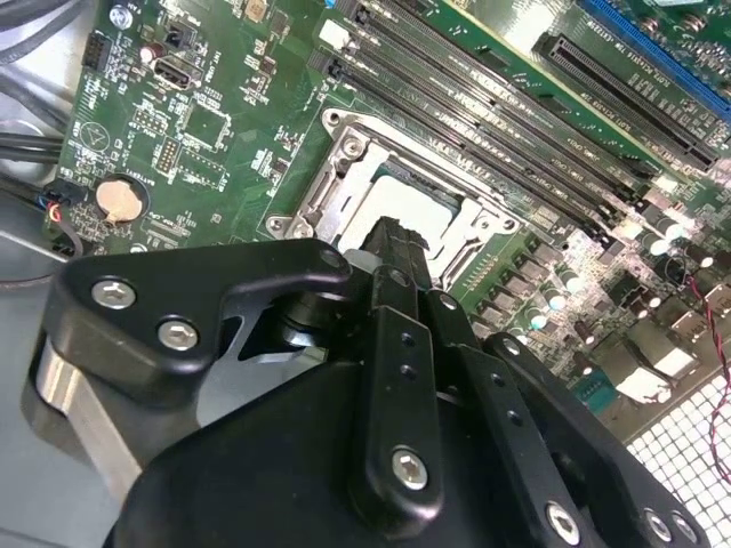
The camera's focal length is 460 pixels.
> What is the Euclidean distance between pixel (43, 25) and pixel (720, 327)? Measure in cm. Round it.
Just about 33 cm.
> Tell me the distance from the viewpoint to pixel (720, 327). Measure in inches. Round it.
9 in.
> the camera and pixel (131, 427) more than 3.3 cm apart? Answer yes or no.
Yes
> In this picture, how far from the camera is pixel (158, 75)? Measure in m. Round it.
Depth: 0.17 m.
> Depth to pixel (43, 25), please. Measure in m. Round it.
Depth: 0.18 m.
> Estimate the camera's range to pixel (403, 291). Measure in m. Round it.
It's 0.12 m away.
